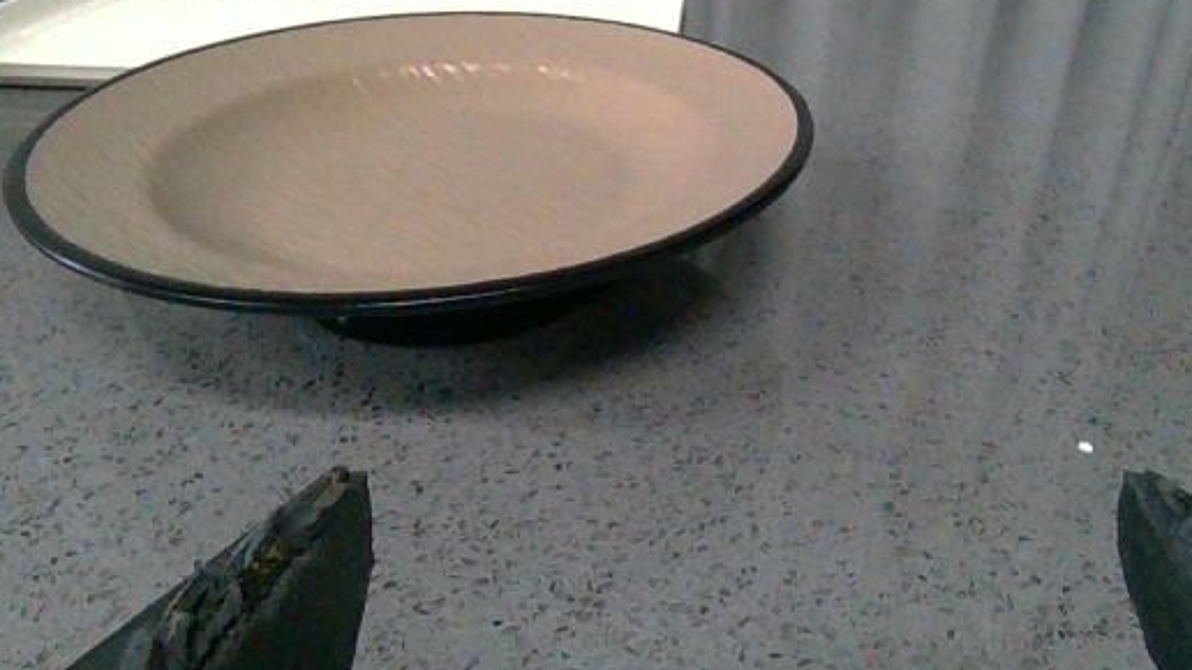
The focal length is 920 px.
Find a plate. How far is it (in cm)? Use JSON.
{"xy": [405, 162], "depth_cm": 31.9}
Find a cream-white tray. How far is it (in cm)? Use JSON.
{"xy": [153, 3], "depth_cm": 57.9}
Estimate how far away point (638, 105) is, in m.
0.33
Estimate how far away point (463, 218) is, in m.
0.29
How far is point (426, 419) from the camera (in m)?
0.23
